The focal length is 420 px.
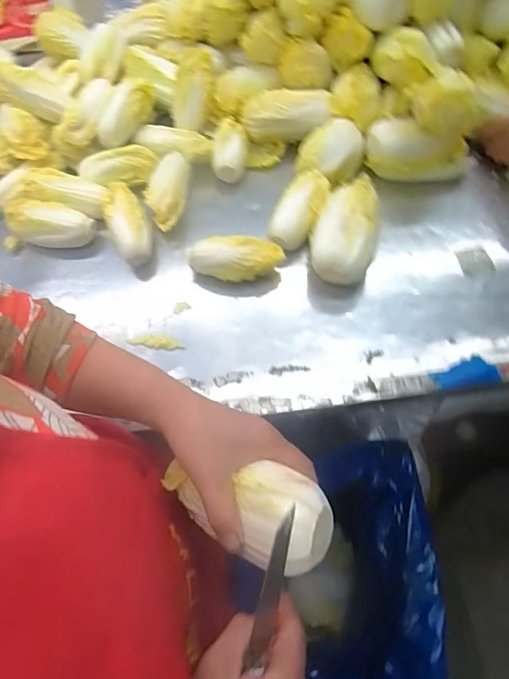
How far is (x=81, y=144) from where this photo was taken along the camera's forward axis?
1.905 ft

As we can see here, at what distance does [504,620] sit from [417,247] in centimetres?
78.0

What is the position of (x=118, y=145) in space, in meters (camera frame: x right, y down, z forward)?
(-0.193, -0.276, 0.587)

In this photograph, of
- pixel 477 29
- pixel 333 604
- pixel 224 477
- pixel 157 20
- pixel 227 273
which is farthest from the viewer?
pixel 333 604

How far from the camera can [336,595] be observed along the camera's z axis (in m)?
0.83

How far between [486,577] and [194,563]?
0.84m

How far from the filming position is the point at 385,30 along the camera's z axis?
568 millimetres

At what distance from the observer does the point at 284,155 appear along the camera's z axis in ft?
2.09

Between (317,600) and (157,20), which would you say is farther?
(317,600)

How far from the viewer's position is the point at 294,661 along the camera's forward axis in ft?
0.89

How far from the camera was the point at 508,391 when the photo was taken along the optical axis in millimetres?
778

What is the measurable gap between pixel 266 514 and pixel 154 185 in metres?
0.45

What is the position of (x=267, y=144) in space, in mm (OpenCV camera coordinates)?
(21, -302, 637)

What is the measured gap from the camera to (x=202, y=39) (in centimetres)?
64.3

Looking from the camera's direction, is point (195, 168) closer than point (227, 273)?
No

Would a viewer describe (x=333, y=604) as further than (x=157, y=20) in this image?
Yes

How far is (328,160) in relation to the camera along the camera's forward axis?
56.3 centimetres

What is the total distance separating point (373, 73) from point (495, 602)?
3.319ft

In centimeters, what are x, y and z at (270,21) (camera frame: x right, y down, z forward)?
(2.3, -45.5, 58.1)

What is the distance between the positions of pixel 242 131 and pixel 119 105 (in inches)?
6.88

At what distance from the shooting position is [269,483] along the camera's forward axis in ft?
1.00

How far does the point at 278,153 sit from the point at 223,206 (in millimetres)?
129

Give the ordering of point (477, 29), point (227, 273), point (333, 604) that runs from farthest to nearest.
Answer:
point (333, 604) → point (477, 29) → point (227, 273)
